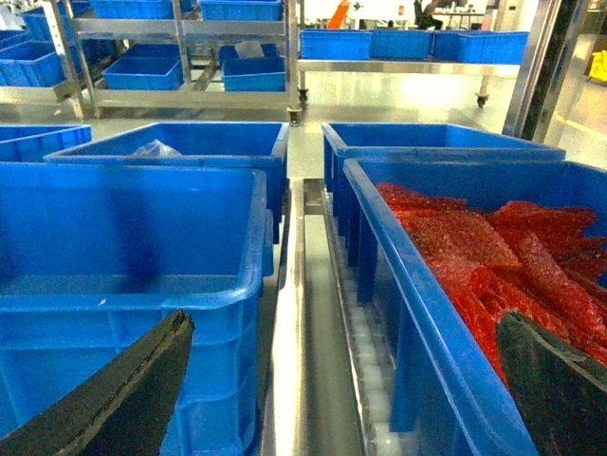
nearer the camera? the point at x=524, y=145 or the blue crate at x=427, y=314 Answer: the blue crate at x=427, y=314
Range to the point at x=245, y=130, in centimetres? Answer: approx. 100.0 centimetres
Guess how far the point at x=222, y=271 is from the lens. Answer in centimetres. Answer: approx. 55.0 centimetres
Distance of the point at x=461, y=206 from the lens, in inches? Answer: approx. 21.4 inches
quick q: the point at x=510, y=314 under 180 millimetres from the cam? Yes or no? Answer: yes
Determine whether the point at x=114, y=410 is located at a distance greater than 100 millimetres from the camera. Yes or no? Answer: no
